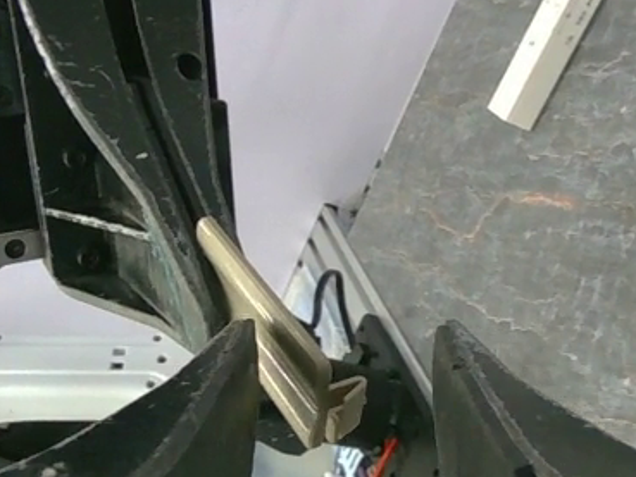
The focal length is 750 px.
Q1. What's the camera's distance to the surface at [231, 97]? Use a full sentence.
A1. The distance between the lens and the surface at [231, 97] is 75.8cm.

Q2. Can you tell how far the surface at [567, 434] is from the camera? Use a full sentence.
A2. In camera coordinates, the surface at [567, 434] has a depth of 8.7cm.

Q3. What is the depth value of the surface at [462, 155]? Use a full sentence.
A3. The range from the camera to the surface at [462, 155] is 59.3cm.

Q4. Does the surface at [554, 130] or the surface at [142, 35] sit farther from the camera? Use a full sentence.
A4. For the surface at [554, 130] versus the surface at [142, 35], the deeper object is the surface at [554, 130].

